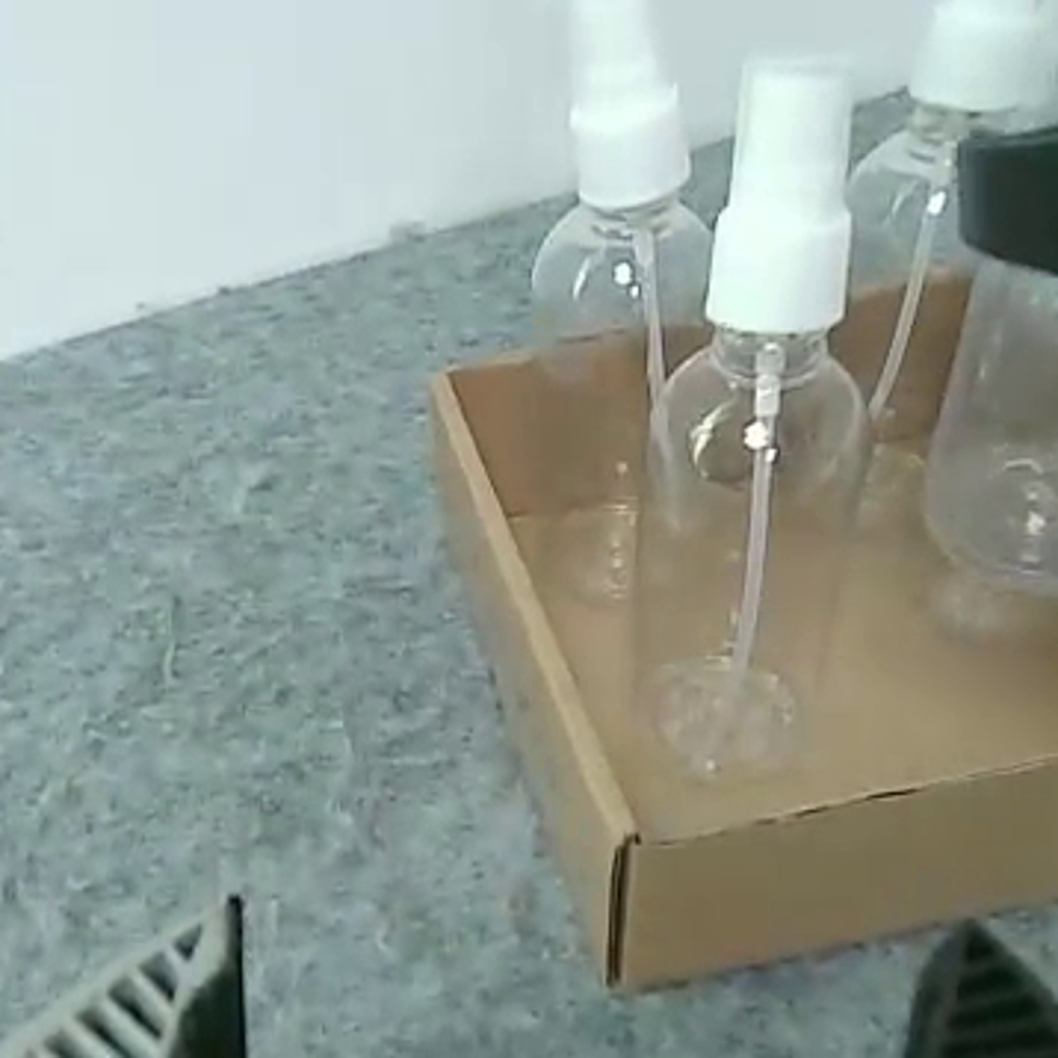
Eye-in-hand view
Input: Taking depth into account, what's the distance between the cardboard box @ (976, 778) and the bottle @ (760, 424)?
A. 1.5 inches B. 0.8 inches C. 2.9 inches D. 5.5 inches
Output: C.
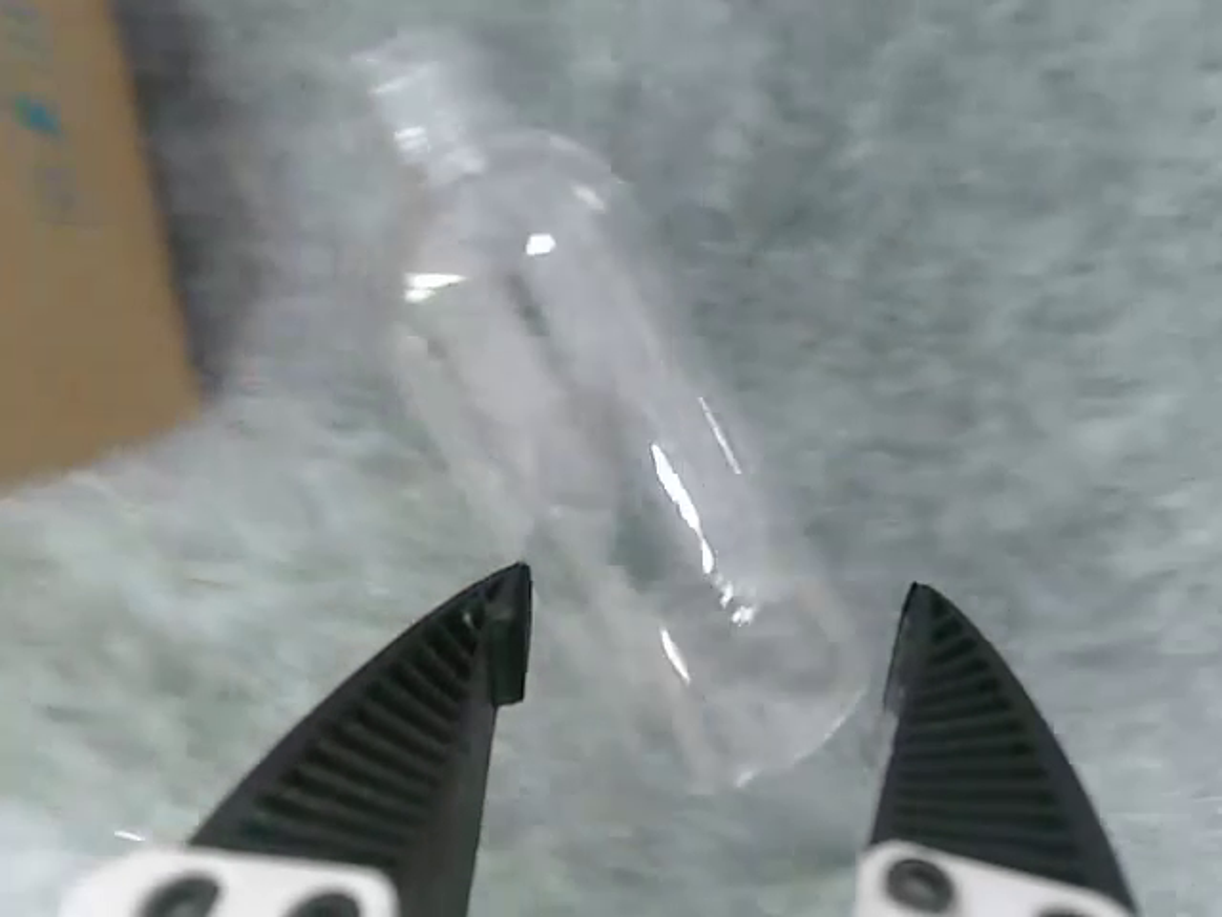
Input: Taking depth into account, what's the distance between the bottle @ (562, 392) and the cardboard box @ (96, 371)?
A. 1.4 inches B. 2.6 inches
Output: B.
